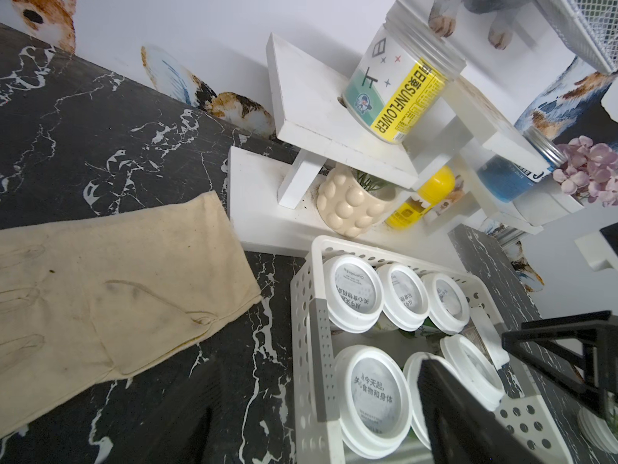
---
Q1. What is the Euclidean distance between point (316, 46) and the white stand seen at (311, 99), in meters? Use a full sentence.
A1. A string stretched from point (316, 46) to the white stand seen at (311, 99) would measure 0.198 metres.

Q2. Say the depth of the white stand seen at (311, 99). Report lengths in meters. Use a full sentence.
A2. The range from the camera to the white stand seen at (311, 99) is 0.228 metres.

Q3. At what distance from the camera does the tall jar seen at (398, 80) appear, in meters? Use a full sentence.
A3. From the lens, the tall jar seen at (398, 80) is about 0.221 metres away.

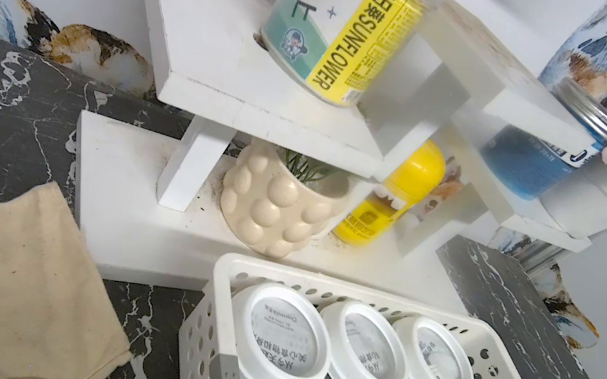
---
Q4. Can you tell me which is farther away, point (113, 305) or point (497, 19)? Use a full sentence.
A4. Comparing point (497, 19) and point (113, 305), the more distant object is point (497, 19).

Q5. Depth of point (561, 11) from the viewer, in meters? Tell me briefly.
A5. The camera sees point (561, 11) at a depth of 0.539 metres.

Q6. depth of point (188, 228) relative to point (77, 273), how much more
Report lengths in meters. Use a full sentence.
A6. Compared with point (77, 273), point (188, 228) is farther from the lens by 0.087 metres.

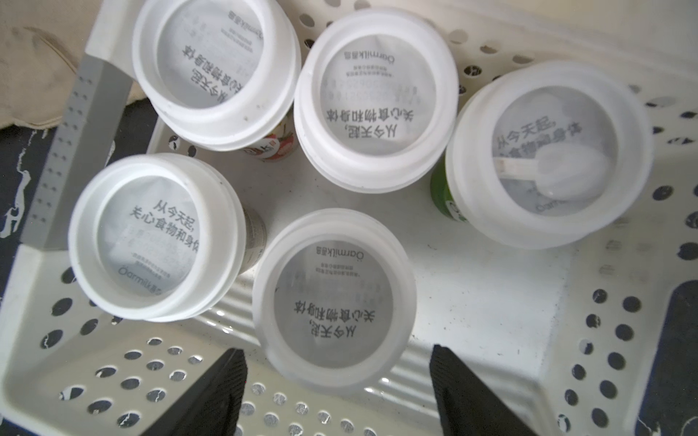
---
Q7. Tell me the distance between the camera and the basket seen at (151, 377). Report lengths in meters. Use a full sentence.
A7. The distance between the lens and the basket seen at (151, 377) is 0.134 metres.

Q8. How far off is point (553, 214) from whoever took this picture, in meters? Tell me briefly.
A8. The range from the camera to point (553, 214) is 0.099 metres.

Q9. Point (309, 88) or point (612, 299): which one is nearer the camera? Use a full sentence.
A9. Of point (309, 88) and point (612, 299), the lower depth value goes to point (309, 88).

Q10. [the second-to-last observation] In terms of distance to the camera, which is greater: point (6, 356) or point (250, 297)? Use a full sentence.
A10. Between point (6, 356) and point (250, 297), the more distant from the lens is point (250, 297).

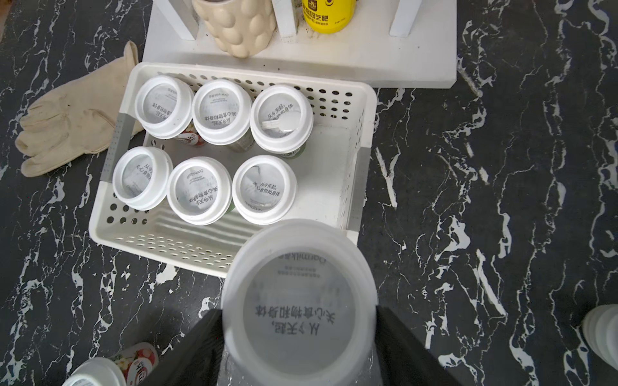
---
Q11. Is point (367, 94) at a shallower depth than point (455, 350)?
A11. yes

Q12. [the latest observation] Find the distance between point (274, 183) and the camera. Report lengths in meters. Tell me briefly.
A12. Point (274, 183) has a depth from the camera of 0.233 metres.

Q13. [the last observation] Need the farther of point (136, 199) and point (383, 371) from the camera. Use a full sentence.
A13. Of the pair point (136, 199) and point (383, 371), the one farther out is point (136, 199).

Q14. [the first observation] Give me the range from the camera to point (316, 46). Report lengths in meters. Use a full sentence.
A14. The estimated depth of point (316, 46) from the camera is 0.368 metres.

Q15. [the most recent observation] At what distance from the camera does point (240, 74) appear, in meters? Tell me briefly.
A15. Point (240, 74) has a depth from the camera of 0.247 metres.

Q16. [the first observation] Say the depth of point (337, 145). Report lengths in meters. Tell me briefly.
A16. From the lens, point (337, 145) is about 0.212 metres away.

